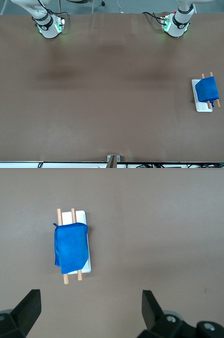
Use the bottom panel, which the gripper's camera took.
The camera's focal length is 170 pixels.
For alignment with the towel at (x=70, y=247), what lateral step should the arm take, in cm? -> 9.0 centimeters left.
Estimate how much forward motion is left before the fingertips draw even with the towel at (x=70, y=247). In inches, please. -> 15.1 inches.
